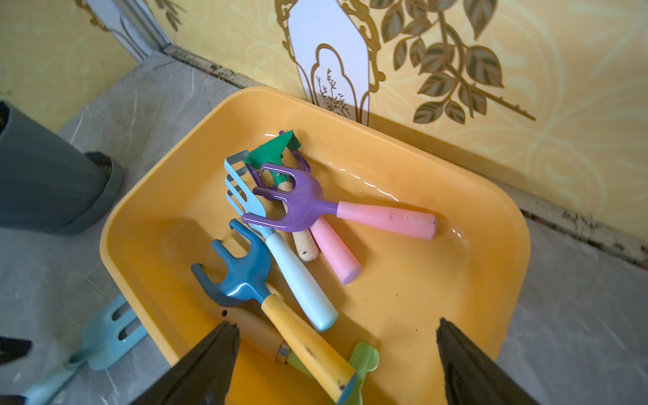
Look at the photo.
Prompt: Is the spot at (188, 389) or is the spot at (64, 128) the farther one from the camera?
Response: spot at (64, 128)

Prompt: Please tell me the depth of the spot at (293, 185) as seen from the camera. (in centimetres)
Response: 27.3

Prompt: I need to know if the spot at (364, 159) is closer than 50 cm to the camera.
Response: Yep

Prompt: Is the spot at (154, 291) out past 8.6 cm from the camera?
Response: Yep

